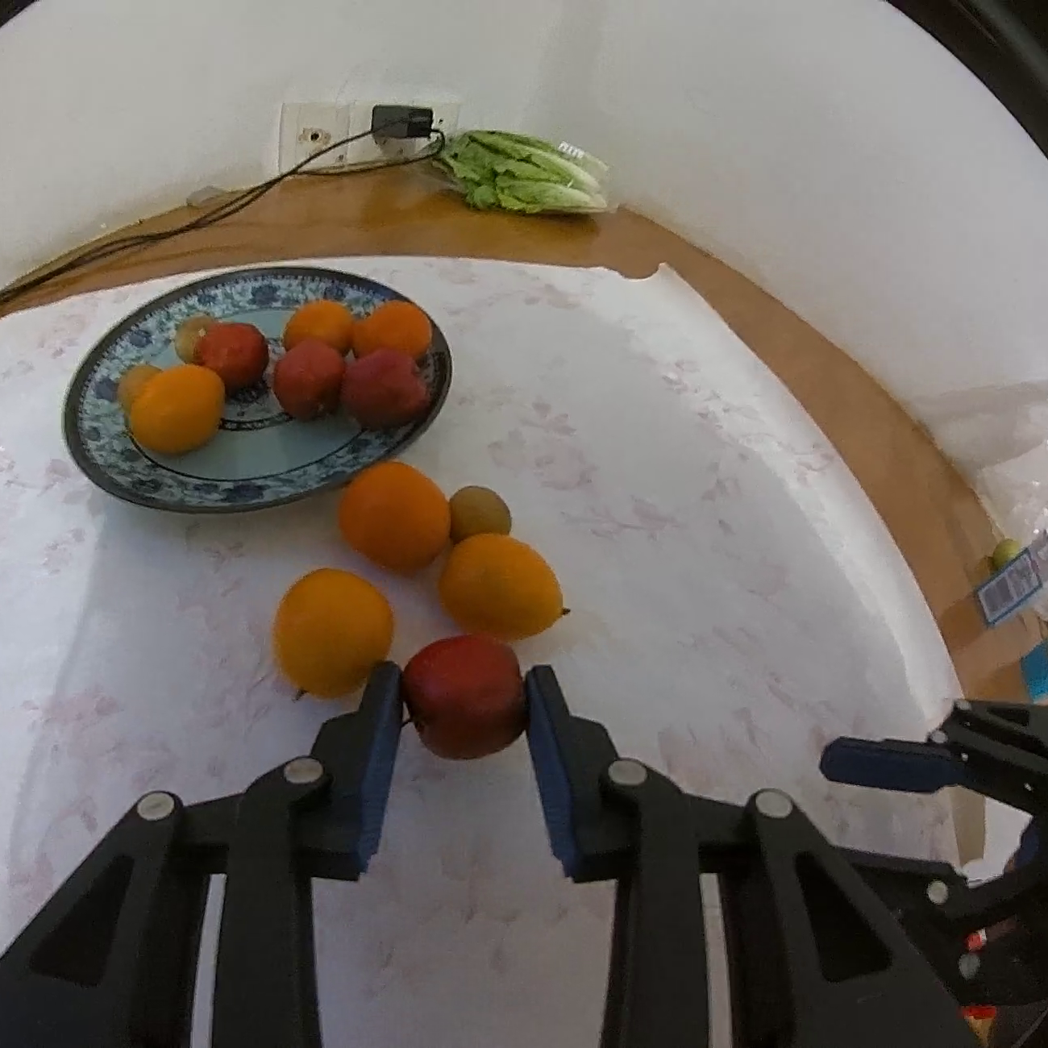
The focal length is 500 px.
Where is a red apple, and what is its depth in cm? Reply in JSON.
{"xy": [465, 696], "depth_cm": 10.9}
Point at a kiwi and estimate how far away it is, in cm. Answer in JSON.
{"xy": [480, 513], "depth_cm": 16.2}
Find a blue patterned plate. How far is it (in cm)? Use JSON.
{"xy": [109, 468], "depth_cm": 15.0}
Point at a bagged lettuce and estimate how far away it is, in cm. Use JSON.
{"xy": [528, 174], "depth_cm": 40.2}
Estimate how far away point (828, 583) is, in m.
0.206
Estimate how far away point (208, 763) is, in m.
0.121
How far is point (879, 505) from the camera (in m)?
0.280
